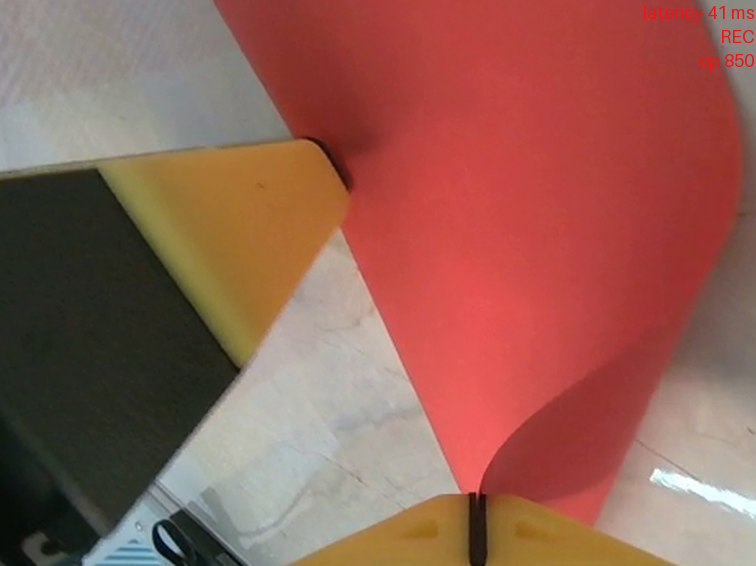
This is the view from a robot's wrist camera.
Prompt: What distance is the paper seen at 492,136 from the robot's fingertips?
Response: 6.1 cm

